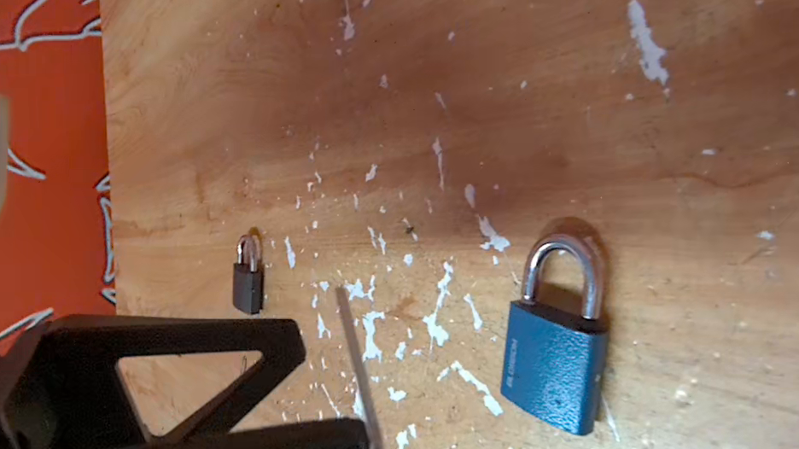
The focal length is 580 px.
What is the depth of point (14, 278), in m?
0.729
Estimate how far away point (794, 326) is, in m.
0.155
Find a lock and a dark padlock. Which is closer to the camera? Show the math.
Lock: pixel (552, 339), depth ≈ 20.1 cm
Dark padlock: pixel (250, 271), depth ≈ 40.9 cm
Depths: 20.1 < 40.9
Closer to the camera: lock
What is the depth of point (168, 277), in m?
0.572
